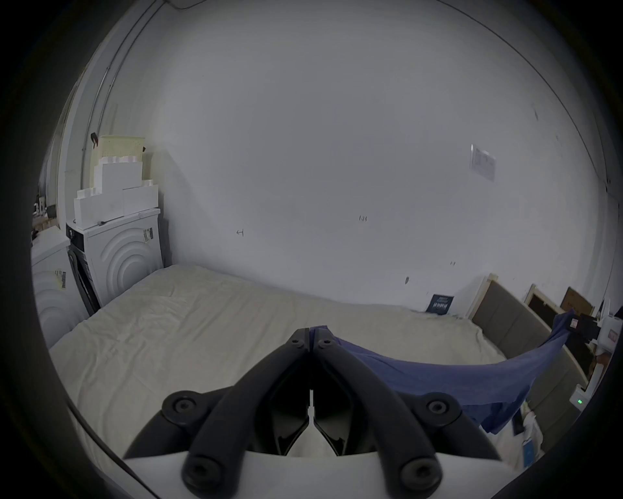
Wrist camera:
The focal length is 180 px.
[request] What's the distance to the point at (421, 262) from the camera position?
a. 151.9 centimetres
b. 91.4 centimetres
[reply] b.
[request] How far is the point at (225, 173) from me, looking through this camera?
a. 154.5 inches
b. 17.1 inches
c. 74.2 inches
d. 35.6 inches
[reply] d.
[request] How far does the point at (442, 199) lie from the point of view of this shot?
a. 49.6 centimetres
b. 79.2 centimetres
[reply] b.
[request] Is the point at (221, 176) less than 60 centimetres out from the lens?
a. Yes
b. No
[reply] b.
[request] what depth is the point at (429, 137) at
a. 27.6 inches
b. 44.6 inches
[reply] a.
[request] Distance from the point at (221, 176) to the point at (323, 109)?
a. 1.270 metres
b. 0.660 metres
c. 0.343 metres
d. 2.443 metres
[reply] b.
